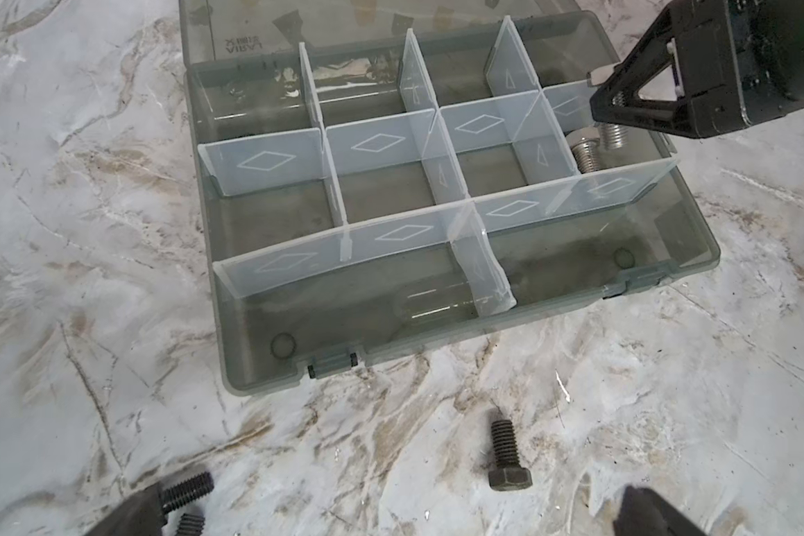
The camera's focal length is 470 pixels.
Within 2in, is the end effector aimed at the matte black hex screw located at (508, 476)?
nope
How much farther forward along the approach axis is the grey organizer box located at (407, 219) than the fingertips?
7.2in
If we only count the gripper's forward direction, how far is the matte black hex screw located at (508, 476) from the fingertips?
4.4in
How far left/right must the TCP travel to sit in line with the grey organizer box?
right: 0.3in
